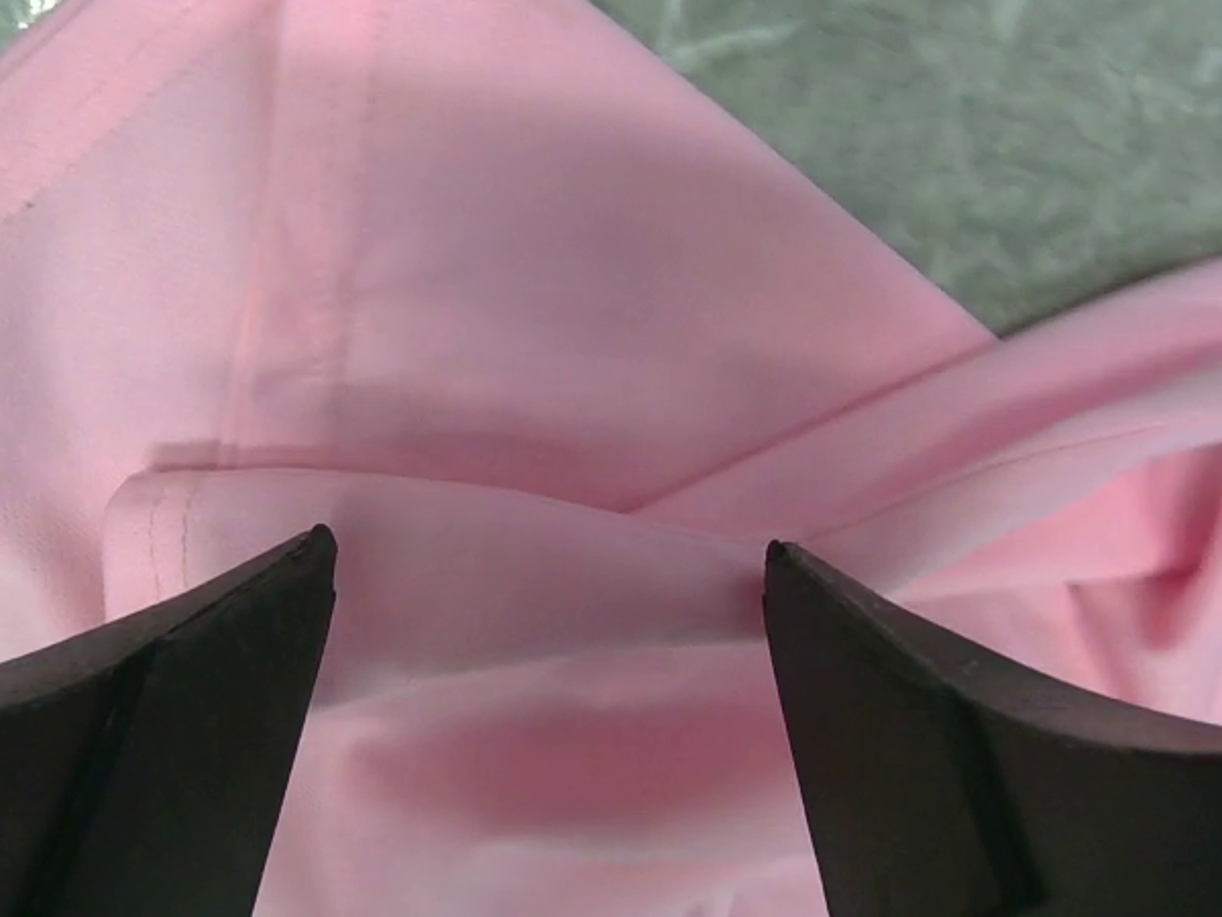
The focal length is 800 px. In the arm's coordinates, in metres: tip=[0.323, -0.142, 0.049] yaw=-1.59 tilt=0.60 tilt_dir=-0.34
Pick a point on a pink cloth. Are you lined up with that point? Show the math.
Pink cloth: pixel (375, 251)
Spot straight below the gripper: (538, 530)
Gap right in the picture: about -0.028 m
Gap up in the picture: about 0.053 m
Picture right, in the arm's axes = (cos(yaw), sin(yaw)) = (cos(-1.59), sin(-1.59)) = (-0.019, -1.000)
Picture up, in the arm's axes = (-sin(yaw), cos(yaw)) = (1.000, -0.019)
Move = gap right * picture right + gap up * picture up = -0.028 * (-0.019, -1.000) + 0.053 * (1.000, -0.019) = (0.054, 0.027) m
New position = tip + move = (0.323, -0.142) + (0.054, 0.027) = (0.377, -0.115) m
Distance to move = sqrt(0.054^2 + 0.027^2) = 0.060 m
Lined up (within 0.02 m)? 0.060 >= 0.02, so no
